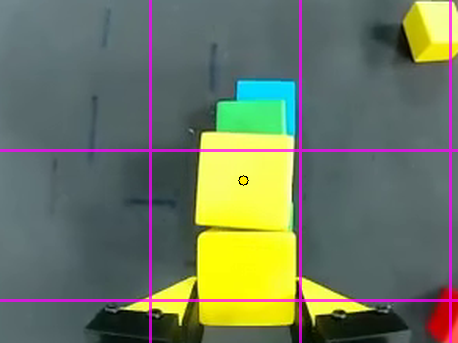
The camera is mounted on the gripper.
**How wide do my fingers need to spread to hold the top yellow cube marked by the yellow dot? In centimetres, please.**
It measures about 3.0 cm.

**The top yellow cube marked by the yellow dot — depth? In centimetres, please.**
Roughly 10.5 cm from the viewpoint.

